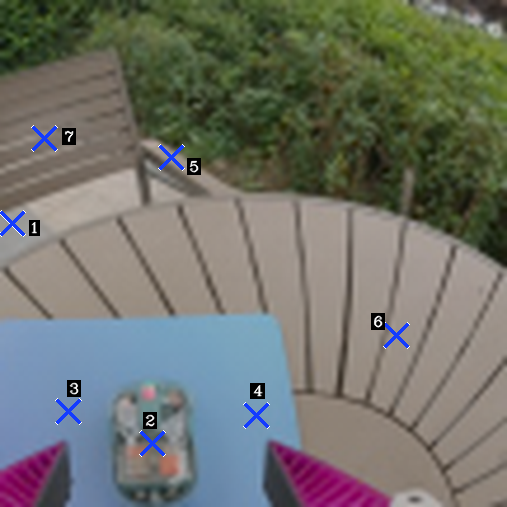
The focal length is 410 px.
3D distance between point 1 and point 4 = 1.823 m
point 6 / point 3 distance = 0.290 m
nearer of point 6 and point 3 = Point 3
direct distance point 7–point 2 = 0.778 m
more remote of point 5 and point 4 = Point 5
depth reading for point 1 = 1.691 m
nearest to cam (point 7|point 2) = Point 2
